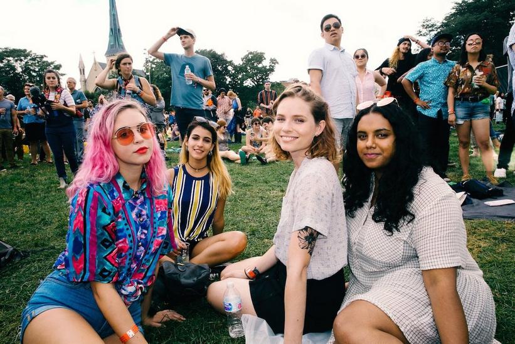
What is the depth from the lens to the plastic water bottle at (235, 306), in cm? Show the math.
Edges: (228, 282), (237, 338)
Physical size parallel to the image plane ≈ 39.5 cm
Apparent size = √((237 - 228)² + (338 - 282)²) = 57 px
Focal length ≈ 320 px
Distance = focal length · physical size / apparent size = 320 · 39.5 / 57 = 221.8 cm
